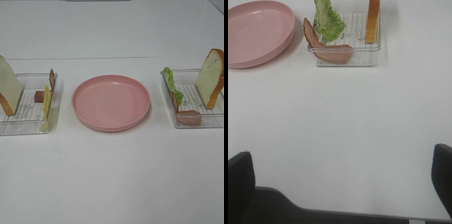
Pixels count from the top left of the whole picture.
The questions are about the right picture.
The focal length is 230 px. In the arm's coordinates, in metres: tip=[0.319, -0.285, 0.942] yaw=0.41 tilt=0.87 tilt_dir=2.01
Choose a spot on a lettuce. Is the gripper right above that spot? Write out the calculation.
Lettuce: at (327, 21)
Spot straight below the gripper: (342, 206)
Offset right in the image ≈ -0.024 m
Offset up in the image ≈ 0.344 m
Image right, in the arm's axes = (cos(yaw), sin(yaw)) = (cos(0.41), sin(0.41)) = (0.917, 0.399)
Image up, in the arm's axes = (-sin(yaw), cos(yaw)) = (-0.399, 0.917)
Move = offset right × image right + offset up × image up = -0.024 × (0.917, 0.399) + 0.344 × (-0.399, 0.917) = (-0.159, 0.306) m
Goal = tip + move = (0.319, -0.285) + (-0.159, 0.306) = (0.160, 0.021) m
Length of the move = √((-0.159)² + 0.306²) = 0.345 m
Lined up (within 0.02 m)? 0.345 ≥ 0.02, so no
